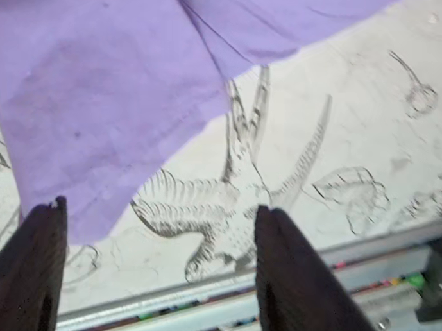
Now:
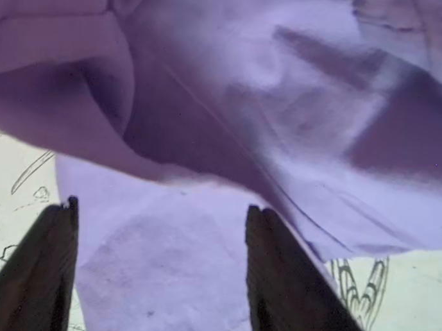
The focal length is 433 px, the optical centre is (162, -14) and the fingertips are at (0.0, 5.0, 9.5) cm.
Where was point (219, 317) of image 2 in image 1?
[139, 138]
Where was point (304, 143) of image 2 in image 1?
out of view
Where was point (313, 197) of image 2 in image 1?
[214, 7]
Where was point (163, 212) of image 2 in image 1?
[86, 33]
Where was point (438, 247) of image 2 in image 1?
[306, 40]
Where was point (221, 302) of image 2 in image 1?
[141, 122]
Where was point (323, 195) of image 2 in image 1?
[222, 3]
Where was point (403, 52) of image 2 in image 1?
out of view
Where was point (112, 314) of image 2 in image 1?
[40, 140]
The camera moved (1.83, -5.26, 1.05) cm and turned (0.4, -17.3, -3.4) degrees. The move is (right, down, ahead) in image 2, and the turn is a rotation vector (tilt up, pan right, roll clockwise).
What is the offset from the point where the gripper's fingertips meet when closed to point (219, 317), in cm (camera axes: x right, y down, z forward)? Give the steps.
Match in image 1: (139, 138)
Lens distortion: small
Corrected for the turn = (139, 138) rotated by (-0.4, 17.3, 3.4) degrees = (263, 148)
Shift in y = 148 - 317 = -169 px
Pixels from centre = 148 - (-14) = 162 px
Depth = (focal length * move down - pixels from centre * move ahead) / shift = (433 * (-5.26) - 162 * 1.05) / (-169) = (-2277.58 - 170.1) / (-169) = -2447.68 / (-169) = 14.5 cm
Right of the camera: about 1.9 cm
Down from the camera: about 10.4 cm
From the fingertips = (right, down, depth) - fingertips = (1.9, 10.4, 14.5) - (0.0, 5.0, 9.5) = (1.9, 5.4, 5.0) cm
Between the fingers? no
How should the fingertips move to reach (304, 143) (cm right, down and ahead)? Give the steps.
Match in image 1: out of view, so can't triangulate
Depth: about 13.1 cm
Right of the camera: about 4.3 cm
Down from the camera: about 4.5 cm
From the fingertips = (right, down, depth) - fingertips = (4.3, 4.5, 13.1) - (0.0, 5.0, 9.5) = (4.3, -0.5, 3.6) cm
Between the fingers? no
